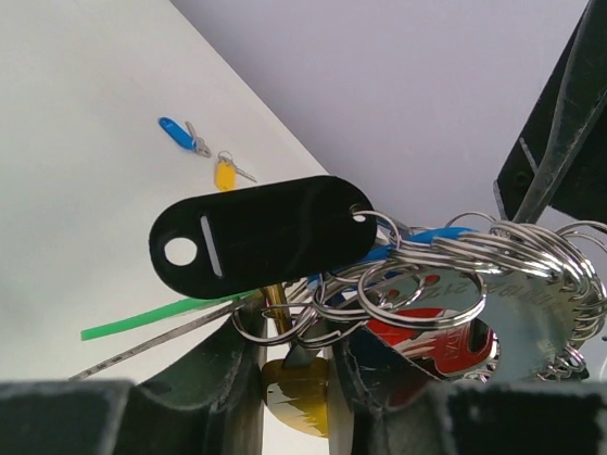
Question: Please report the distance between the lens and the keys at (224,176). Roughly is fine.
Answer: Around 52 cm.

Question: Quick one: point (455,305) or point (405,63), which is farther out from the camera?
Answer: Point (405,63).

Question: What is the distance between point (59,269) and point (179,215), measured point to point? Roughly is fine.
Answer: Around 25 cm.

